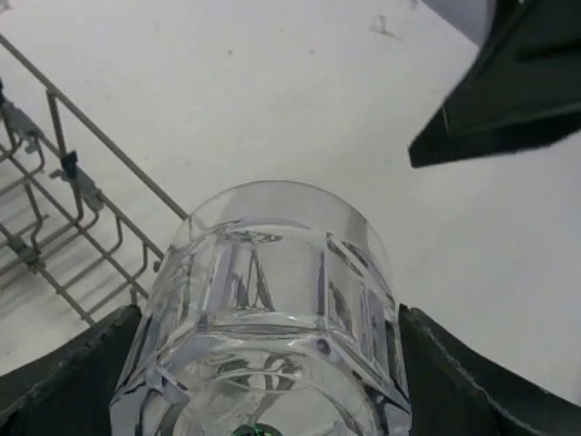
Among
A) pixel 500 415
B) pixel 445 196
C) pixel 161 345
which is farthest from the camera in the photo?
pixel 445 196

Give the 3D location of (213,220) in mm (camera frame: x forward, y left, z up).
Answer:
(153, 21, -1)

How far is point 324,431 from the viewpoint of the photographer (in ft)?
0.384

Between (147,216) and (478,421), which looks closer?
(478,421)

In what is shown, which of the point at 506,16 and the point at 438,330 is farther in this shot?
the point at 506,16

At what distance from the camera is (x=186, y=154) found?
54.6 centimetres

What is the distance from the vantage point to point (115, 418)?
0.111 meters

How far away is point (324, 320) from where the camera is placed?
0.379 feet

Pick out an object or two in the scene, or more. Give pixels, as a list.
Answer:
- clear glass tumbler [260,377]

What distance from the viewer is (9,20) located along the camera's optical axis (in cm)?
59.1

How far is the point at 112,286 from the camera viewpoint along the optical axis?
1.513 feet

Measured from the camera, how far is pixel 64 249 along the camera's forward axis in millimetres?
470

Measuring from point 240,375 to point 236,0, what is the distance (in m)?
0.639

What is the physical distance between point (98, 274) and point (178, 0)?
35.8 centimetres

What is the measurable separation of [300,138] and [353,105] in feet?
0.272

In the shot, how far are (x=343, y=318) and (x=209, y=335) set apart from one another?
0.098 feet

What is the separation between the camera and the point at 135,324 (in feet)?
0.429

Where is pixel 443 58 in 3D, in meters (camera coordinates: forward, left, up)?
(0.701, -0.192, 0.198)
